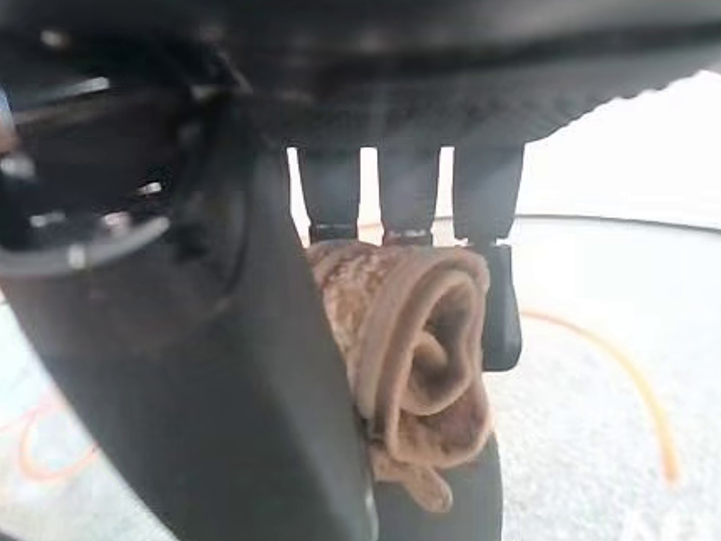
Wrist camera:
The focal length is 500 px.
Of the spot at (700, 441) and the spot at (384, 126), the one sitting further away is the spot at (700, 441).
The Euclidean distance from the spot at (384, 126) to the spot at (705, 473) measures 12.5 cm.
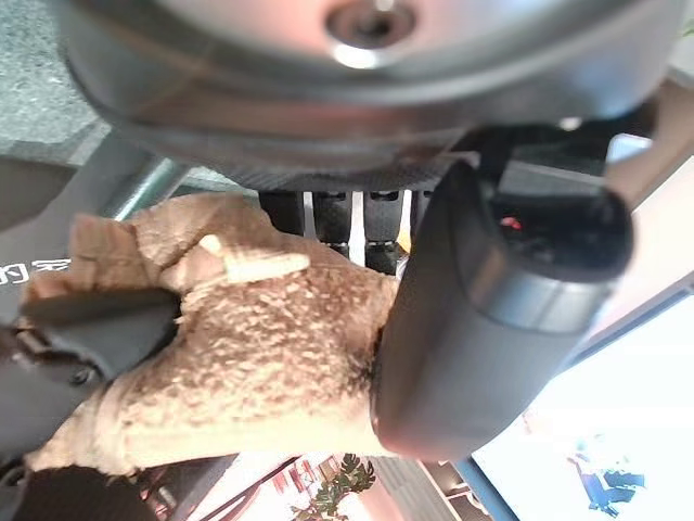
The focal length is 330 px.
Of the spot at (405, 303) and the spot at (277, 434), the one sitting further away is the spot at (277, 434).
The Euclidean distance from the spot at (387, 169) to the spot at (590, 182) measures 3.7 cm.
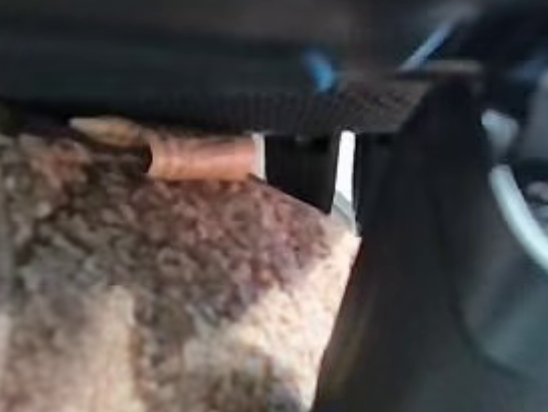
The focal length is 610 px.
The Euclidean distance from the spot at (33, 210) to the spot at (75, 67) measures 1.8 cm.
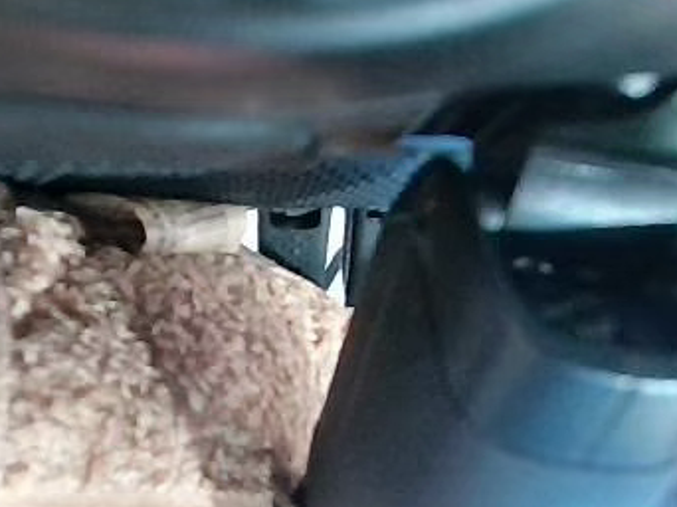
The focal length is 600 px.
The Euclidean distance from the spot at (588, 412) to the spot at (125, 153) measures 5.5 cm.
